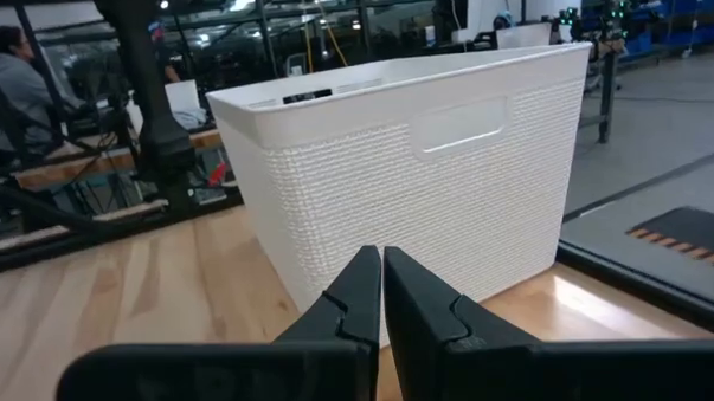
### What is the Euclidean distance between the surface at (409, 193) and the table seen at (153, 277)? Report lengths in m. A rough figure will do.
0.41

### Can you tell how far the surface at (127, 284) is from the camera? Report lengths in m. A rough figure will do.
0.51

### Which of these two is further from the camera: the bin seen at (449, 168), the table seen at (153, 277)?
table

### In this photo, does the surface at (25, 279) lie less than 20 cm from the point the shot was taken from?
no

